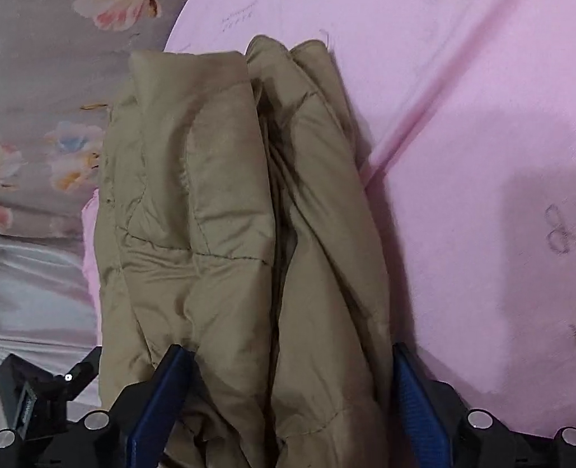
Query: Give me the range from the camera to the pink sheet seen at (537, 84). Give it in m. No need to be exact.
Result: 0.08 m.
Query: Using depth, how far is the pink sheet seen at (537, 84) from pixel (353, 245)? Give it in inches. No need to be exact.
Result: 3 in.
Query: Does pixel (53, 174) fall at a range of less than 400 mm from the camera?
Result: Nope.
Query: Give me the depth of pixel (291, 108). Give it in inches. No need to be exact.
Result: 5 in.
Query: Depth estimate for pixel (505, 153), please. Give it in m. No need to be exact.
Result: 0.09 m.
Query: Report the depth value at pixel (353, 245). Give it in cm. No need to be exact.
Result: 11 cm.
